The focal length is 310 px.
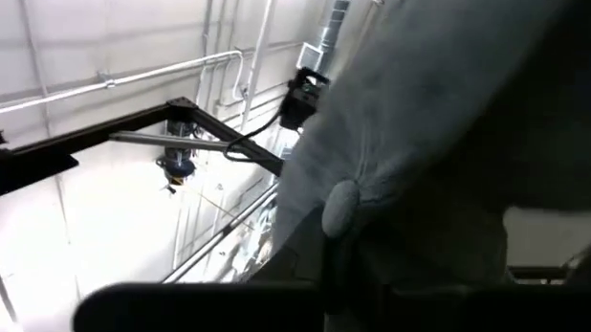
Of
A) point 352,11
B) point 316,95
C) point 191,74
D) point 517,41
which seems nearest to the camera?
point 517,41

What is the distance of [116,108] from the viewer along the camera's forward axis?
8.528ft

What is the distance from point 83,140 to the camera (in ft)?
2.156

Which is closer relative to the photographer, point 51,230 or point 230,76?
point 51,230

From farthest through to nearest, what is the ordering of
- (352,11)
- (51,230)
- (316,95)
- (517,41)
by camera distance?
(352,11)
(51,230)
(316,95)
(517,41)

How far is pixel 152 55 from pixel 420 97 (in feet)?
9.937

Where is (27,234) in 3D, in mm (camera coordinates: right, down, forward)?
(-2100, 539, 2413)

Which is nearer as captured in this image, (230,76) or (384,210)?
(384,210)

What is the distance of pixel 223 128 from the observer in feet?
2.777

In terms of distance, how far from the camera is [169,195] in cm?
358.2

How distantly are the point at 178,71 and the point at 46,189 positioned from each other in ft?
4.845

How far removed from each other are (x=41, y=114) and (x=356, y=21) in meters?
4.168

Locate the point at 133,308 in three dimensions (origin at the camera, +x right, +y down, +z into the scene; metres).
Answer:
(-0.018, 0.016, 0.035)

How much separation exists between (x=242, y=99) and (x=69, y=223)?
2303 millimetres

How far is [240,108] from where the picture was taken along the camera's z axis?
161.51 inches

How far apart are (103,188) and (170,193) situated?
83.3 cm

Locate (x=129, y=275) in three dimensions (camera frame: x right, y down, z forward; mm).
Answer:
(-1961, 1289, 3635)

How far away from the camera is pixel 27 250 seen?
97.15 inches

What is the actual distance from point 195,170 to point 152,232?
0.895 meters

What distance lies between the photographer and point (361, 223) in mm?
84

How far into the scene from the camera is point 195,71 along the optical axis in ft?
10.364

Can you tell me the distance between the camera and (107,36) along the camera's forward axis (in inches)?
89.84

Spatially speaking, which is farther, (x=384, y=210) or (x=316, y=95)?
(x=316, y=95)
